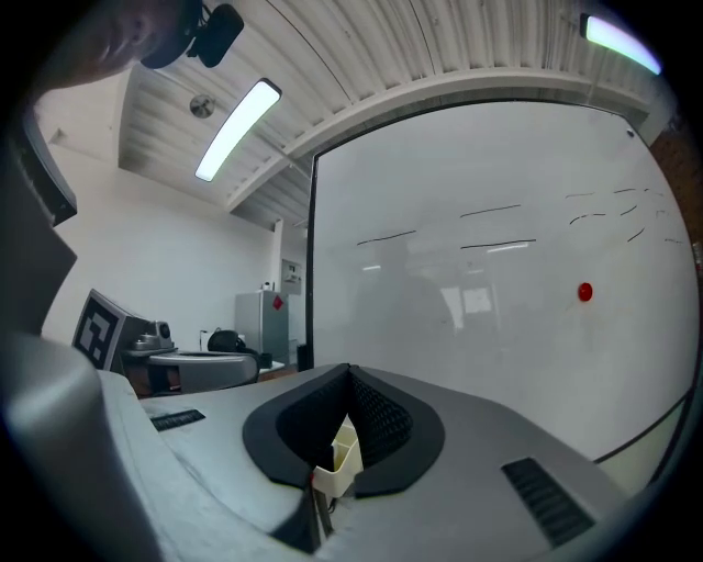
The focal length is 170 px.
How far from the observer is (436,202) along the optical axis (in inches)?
11.97

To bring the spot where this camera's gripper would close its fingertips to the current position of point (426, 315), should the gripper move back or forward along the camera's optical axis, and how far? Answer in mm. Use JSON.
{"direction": "forward", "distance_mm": 176}

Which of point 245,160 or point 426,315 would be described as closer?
point 426,315

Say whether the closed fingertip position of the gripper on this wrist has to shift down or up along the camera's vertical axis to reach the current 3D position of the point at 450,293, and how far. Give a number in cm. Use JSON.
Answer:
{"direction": "up", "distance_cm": 2.9}

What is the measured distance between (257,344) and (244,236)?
1917 millimetres

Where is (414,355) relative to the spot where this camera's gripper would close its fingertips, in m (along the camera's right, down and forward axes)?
(0.123, 0.085, 0.173)

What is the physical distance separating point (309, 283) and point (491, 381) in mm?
442

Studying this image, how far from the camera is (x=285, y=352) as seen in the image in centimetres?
249.3

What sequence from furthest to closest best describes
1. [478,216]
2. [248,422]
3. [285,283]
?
1. [285,283]
2. [478,216]
3. [248,422]

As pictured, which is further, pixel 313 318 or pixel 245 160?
pixel 245 160

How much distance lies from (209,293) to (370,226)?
2.824 meters

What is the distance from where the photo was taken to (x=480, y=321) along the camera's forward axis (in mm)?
237

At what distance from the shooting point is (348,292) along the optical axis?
36.7 centimetres

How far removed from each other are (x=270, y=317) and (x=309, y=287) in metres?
2.244

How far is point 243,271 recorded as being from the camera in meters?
2.626

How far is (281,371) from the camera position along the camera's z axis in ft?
4.570

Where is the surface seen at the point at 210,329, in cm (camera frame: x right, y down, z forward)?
(-214.1, 75.6, 202.1)

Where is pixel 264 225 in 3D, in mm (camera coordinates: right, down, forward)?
(-1809, -1138, 3131)

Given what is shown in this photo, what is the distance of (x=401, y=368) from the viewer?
28.5 cm

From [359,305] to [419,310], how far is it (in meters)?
0.121

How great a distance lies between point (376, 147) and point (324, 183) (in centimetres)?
18.9

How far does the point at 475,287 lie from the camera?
0.251 meters

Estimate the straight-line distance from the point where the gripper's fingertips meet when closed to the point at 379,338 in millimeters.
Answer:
228

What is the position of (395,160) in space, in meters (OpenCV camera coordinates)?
(0.115, -0.308, 0.366)

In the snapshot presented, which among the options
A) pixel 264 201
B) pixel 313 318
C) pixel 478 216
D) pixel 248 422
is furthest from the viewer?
pixel 264 201

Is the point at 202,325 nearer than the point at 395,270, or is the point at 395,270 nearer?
the point at 395,270

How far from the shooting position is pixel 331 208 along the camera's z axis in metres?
0.435
